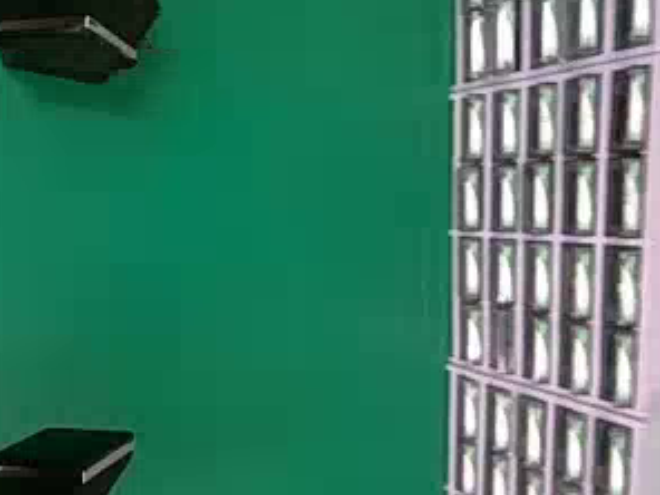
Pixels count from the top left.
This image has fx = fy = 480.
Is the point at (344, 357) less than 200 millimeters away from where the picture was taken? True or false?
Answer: false
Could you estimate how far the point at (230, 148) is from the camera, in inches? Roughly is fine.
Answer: 16 inches
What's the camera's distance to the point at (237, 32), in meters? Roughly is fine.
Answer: 0.40 meters
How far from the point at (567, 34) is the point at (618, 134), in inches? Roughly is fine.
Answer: 4 inches
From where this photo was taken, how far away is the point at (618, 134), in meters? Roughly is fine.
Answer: 0.42 meters
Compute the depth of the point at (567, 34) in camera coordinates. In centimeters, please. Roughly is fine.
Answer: 45 centimeters
